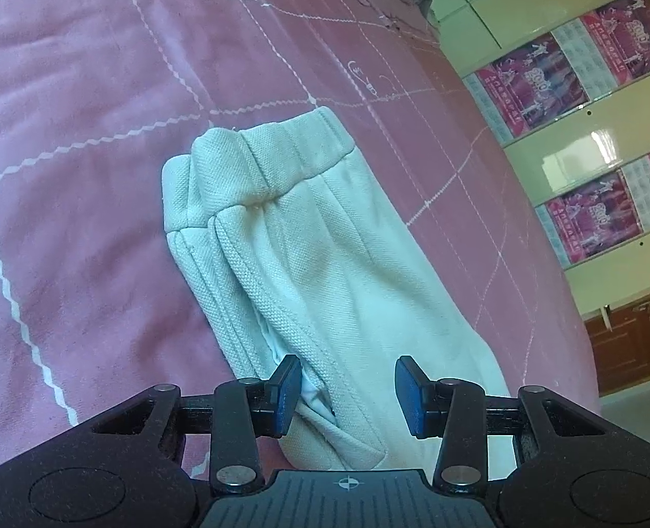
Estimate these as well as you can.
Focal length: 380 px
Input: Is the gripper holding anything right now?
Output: No, its jaws are open and nothing is gripped between them.
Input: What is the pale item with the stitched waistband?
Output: It is a folded piece of clothing that looks like a pair of pants.
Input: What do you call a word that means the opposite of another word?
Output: It is called an antonym.
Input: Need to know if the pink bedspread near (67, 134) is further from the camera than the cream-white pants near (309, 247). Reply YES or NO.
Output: NO
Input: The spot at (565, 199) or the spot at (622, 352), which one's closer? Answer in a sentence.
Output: Comparing the spot at (622, 352) with the spot at (565, 199), the nearer to the camera is the spot at (565, 199).
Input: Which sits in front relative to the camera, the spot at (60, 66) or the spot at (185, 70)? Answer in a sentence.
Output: Depth-wise, of the spot at (60, 66) and the spot at (185, 70), the nearer is the spot at (60, 66).
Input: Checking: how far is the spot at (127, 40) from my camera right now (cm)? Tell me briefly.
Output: The spot at (127, 40) lies at roughly 20.4cm from the camera.
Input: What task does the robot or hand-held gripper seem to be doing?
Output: Folding or picking up clothing
